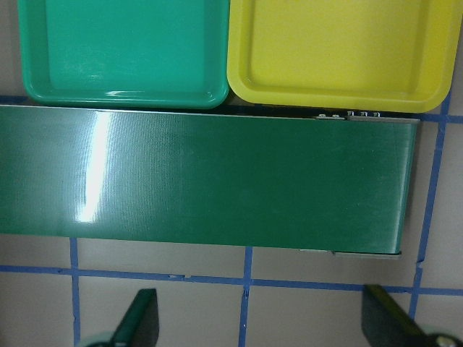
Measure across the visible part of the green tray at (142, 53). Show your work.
Actual span: about 24.6 cm
Edges: (22, 54), (226, 54)
Apparent span = 226 - 22 = 204 px
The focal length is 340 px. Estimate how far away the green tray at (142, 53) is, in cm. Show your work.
Distance = focal length * actual span / apparent span = 340 * 24.6 / 204 = 41.0 cm
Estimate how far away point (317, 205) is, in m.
0.38
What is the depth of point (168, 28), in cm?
41.7
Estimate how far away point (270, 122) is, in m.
0.37
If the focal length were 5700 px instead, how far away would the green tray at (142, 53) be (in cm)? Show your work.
Distance = focal length * actual span / apparent span = 5700 * 24.6 / 204 = 687.4 cm
